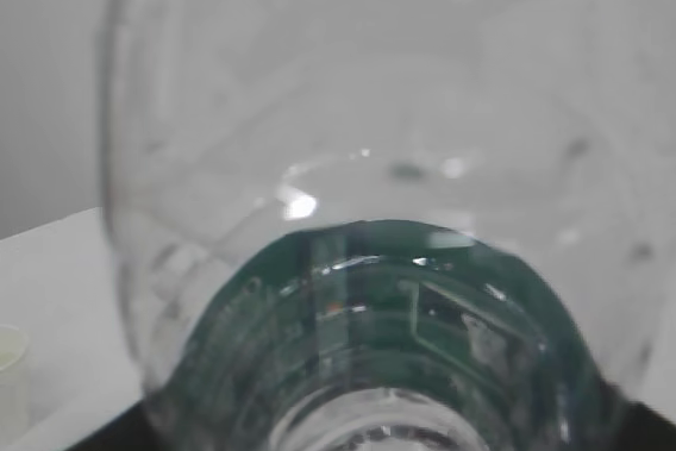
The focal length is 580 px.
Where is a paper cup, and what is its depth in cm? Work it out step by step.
Pixel: (14, 342)
Edge pixels: (14, 327), (14, 439)
Span in pixels = 439 - 327 = 112 px
Physical span ~ 9.7 cm
Depth = focal length * physical span / span in pixels = 580 * 9.7 / 112 = 50.2 cm
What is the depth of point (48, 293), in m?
0.701
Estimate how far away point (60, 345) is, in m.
0.624
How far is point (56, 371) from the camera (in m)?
0.588
